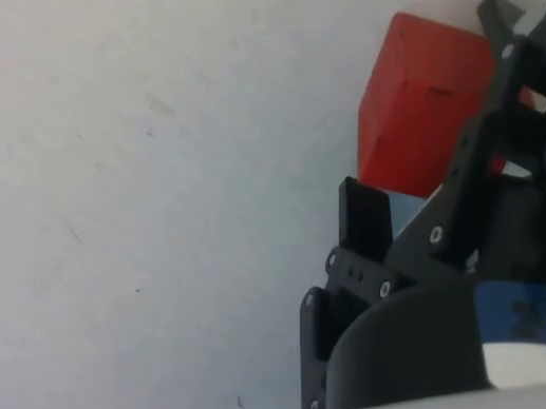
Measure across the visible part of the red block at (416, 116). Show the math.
True span ≈ 6.7 cm
Edges: (391, 190), (448, 25)
Apparent span = √((448 − 391)² + (190 − 25)²) = 175 px
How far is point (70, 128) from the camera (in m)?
0.285
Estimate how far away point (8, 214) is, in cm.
32.2
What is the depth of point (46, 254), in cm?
34.1
